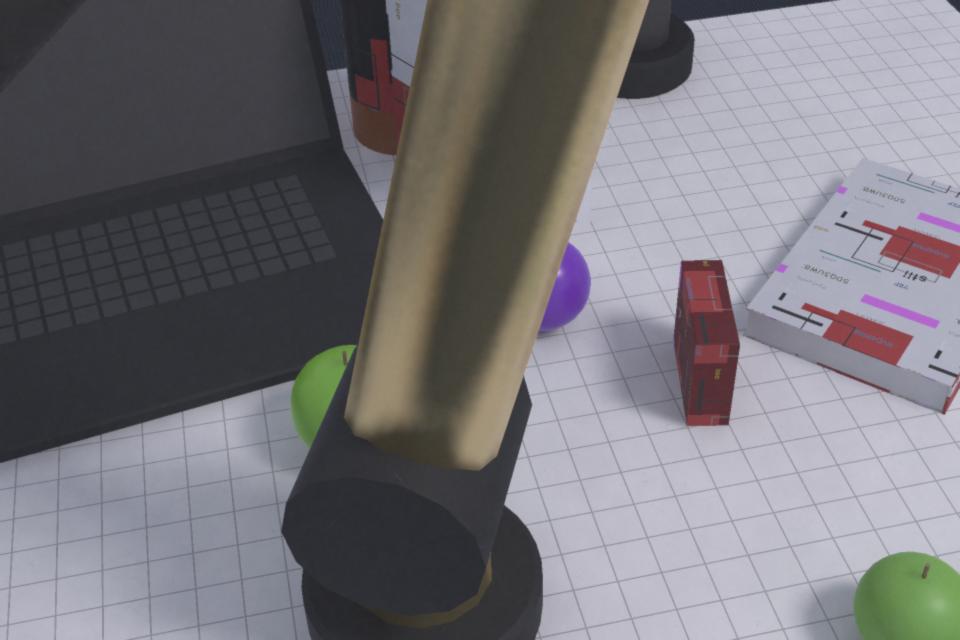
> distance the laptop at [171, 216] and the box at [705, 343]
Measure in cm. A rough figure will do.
43
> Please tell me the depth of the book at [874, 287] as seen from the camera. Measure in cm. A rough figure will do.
90
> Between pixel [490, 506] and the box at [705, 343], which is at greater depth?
box at [705, 343]
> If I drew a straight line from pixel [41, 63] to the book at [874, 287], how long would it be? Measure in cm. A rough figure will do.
62
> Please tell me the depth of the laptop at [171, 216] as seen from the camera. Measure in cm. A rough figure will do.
100
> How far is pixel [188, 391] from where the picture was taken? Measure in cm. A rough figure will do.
86
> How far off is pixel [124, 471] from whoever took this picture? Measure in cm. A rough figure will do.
82
